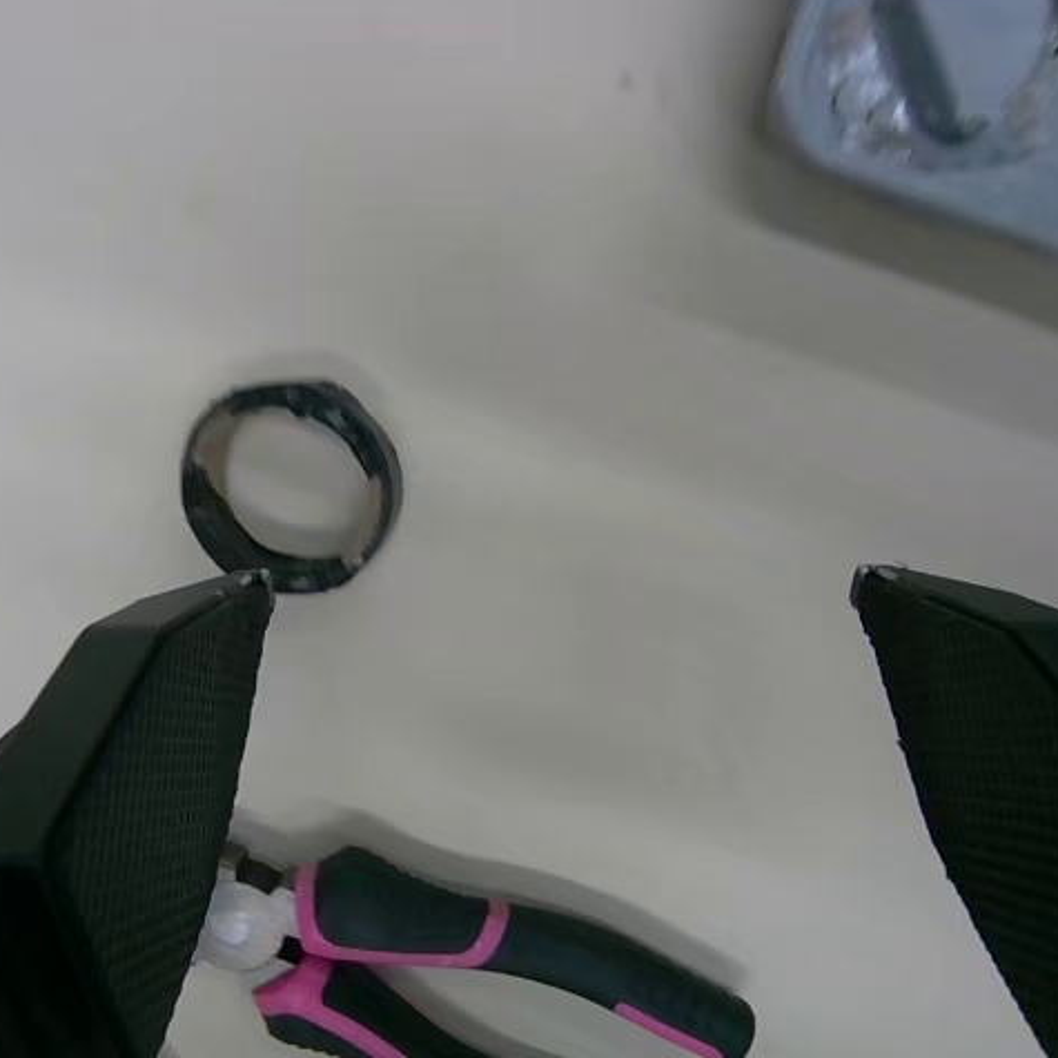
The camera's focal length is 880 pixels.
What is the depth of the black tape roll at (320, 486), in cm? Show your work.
Actual size ≈ 4.5 cm
Endpoints: (181, 486), (402, 486)
Size in pixels = 402 - 181 = 221 px
Distance = focal length · actual size / size in pixels = 880 · 4.5 / 221 = 17.9 cm
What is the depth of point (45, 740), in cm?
6.3
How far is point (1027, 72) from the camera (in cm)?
14.5
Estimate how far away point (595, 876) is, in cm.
18.9
